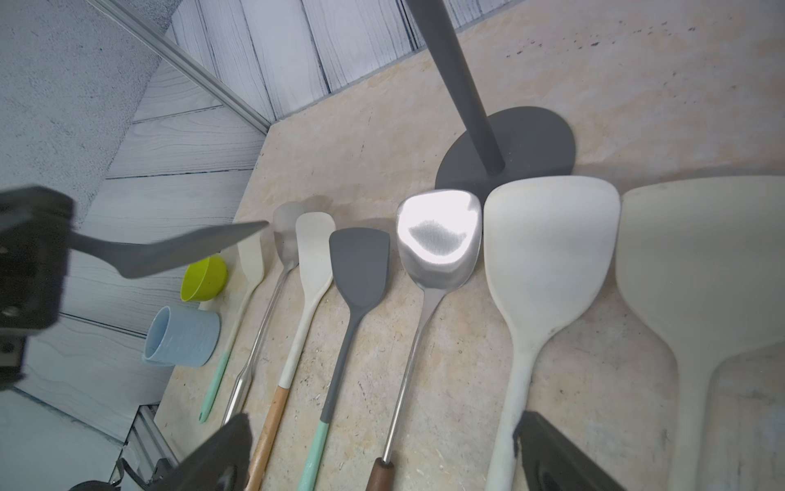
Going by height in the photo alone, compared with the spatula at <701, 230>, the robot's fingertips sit lower.
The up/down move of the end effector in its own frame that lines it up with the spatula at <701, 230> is 1.2 inches up.
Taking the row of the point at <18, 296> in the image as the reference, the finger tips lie below it.
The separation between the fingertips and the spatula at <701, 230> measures 8.4 inches.
